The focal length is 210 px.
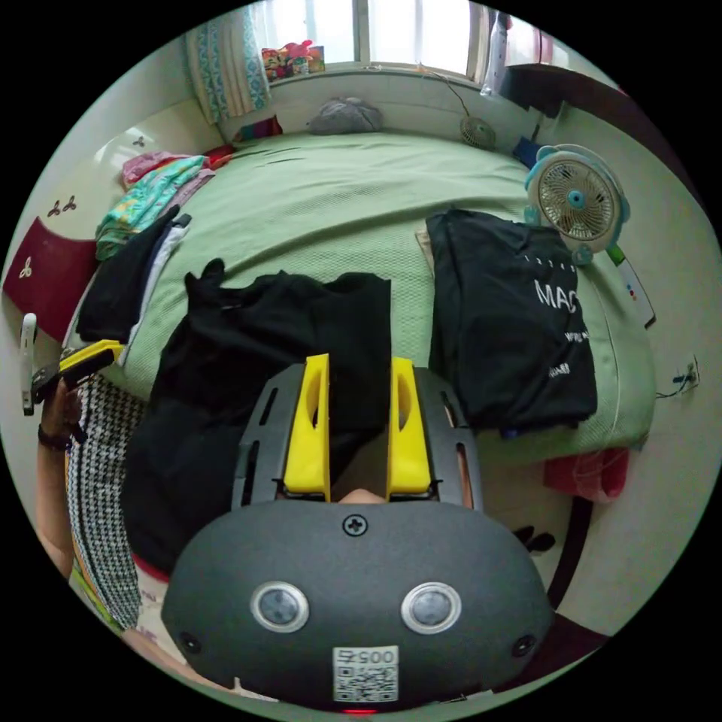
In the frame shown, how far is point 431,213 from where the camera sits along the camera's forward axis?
329mm

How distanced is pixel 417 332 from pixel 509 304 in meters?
0.117

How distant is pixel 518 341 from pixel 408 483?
20.6 centimetres

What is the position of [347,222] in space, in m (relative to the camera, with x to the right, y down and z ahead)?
(-0.028, -0.248, 0.316)

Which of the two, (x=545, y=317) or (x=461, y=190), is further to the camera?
(x=461, y=190)

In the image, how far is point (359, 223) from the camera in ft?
1.049

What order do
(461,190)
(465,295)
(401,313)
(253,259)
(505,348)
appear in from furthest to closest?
(461,190) → (253,259) → (401,313) → (465,295) → (505,348)

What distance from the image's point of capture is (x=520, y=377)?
0.174m

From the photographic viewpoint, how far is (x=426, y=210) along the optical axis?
32.6 cm

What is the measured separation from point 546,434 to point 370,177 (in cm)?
65.3

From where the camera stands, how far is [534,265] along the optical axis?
225mm

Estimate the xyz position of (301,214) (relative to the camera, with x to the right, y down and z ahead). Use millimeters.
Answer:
(-127, -311, 360)

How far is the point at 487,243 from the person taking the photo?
0.759 ft

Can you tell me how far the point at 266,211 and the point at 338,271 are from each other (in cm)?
27.9

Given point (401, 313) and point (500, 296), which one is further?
point (401, 313)

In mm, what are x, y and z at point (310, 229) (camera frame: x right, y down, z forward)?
(-99, -251, 335)

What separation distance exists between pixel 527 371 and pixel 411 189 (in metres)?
0.461

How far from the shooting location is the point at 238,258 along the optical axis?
1.053 ft

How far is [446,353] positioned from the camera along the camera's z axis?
0.203 m

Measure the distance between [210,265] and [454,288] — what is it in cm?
41.5

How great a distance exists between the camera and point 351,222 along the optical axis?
0.317 metres

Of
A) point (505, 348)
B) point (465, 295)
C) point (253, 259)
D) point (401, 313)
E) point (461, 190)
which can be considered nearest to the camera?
point (505, 348)
